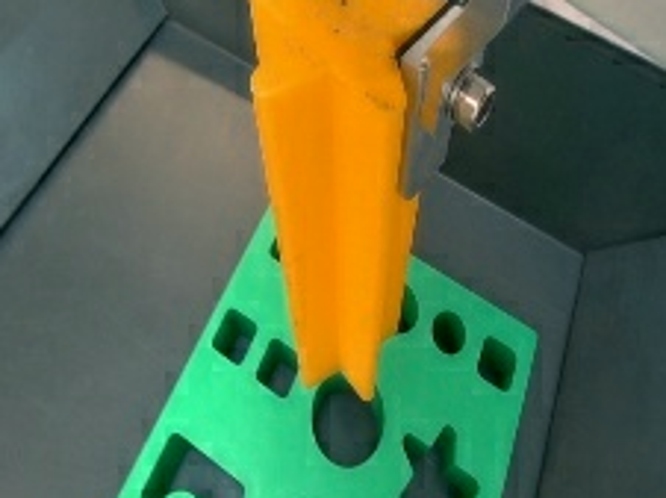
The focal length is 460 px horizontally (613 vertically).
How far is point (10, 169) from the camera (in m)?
0.428
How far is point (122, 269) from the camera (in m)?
0.417
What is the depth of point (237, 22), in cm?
49.9
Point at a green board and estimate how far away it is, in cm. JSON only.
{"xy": [249, 475], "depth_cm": 31.1}
